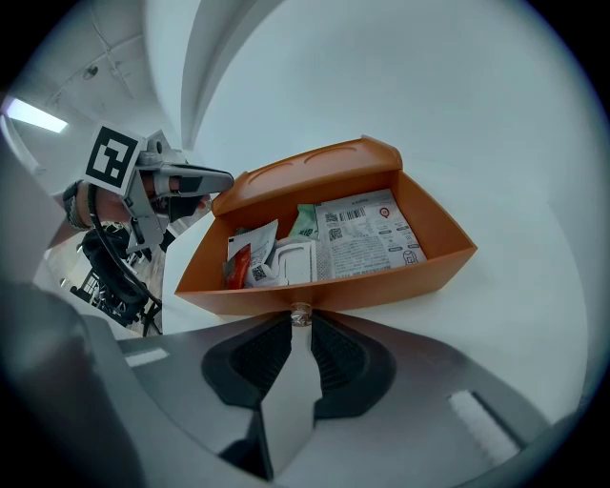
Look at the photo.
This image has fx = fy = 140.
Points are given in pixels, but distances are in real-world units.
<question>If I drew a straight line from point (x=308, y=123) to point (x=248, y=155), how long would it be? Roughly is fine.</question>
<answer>64 centimeters.</answer>
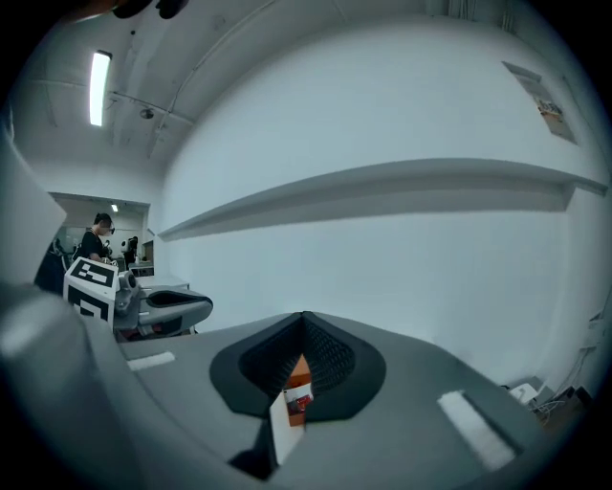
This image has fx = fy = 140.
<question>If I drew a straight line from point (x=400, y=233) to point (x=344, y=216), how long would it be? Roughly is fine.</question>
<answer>26 centimeters.</answer>
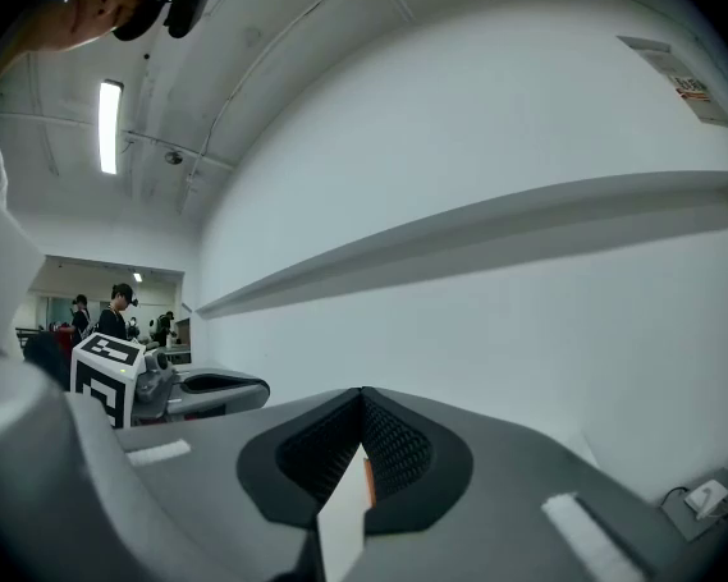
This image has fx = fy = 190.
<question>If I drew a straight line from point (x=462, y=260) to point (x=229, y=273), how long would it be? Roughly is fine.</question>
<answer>175 centimeters.</answer>
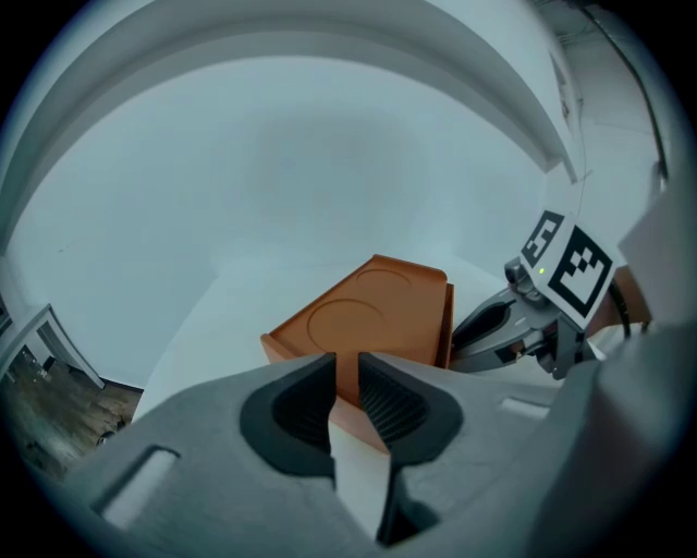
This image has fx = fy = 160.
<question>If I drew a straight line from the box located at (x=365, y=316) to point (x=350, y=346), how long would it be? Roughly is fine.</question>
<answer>4 centimeters.</answer>
